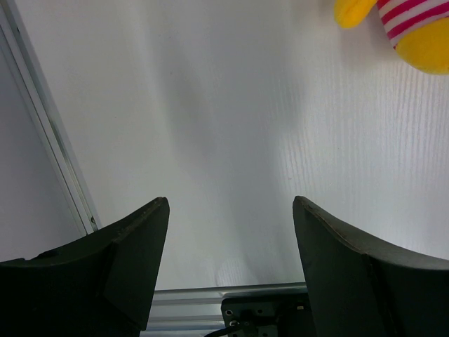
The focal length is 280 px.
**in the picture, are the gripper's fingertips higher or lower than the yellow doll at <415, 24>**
lower

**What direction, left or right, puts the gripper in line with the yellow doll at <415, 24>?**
right

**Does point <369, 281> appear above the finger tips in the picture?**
no

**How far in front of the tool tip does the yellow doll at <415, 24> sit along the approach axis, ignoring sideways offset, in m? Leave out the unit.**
0.102

